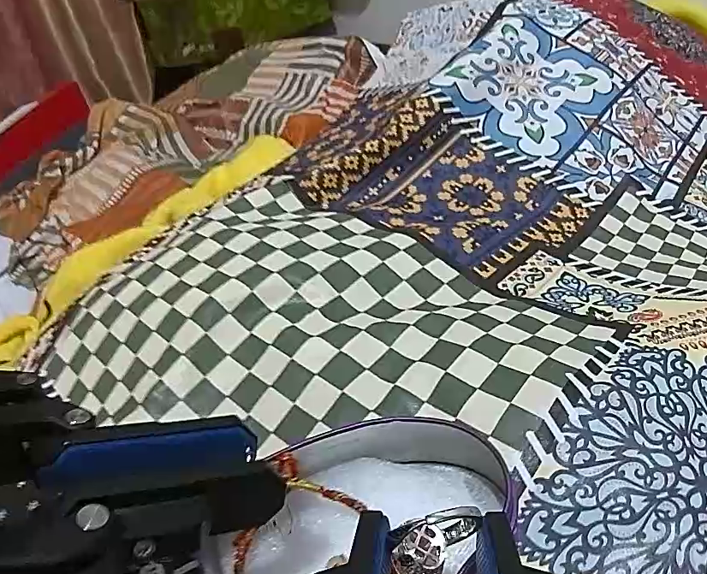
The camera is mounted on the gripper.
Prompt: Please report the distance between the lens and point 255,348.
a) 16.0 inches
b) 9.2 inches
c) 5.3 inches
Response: b) 9.2 inches

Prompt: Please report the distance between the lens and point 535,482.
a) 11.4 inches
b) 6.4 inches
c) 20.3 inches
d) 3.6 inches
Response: b) 6.4 inches

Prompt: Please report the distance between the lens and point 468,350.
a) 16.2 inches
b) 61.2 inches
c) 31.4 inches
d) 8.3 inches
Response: d) 8.3 inches

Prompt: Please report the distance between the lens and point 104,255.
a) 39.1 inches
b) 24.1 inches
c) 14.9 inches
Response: c) 14.9 inches

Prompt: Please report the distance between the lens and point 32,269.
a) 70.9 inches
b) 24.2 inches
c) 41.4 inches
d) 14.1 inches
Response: b) 24.2 inches

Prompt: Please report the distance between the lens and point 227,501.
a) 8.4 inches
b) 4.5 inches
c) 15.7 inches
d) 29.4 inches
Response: b) 4.5 inches

